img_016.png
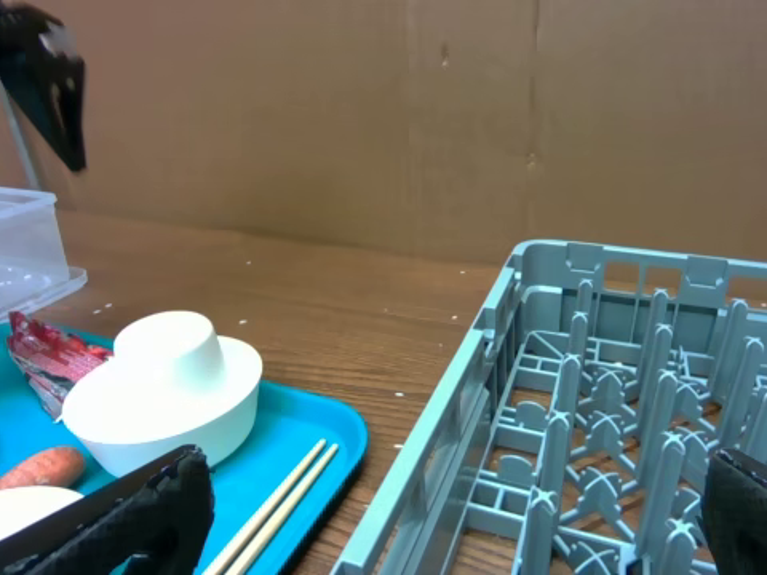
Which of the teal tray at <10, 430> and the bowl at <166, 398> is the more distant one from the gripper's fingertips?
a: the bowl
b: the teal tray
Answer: b
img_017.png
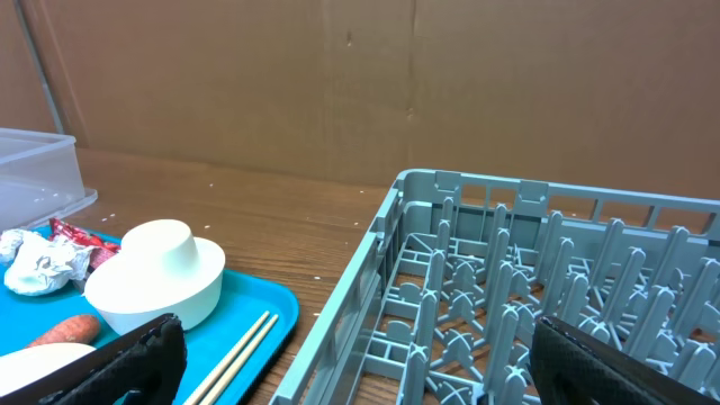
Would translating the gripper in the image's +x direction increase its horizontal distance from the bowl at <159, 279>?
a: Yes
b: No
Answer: a
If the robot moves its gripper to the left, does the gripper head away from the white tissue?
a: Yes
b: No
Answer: b
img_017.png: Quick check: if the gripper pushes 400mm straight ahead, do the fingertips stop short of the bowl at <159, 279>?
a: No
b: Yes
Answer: a
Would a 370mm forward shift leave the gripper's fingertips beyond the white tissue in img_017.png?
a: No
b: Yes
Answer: b
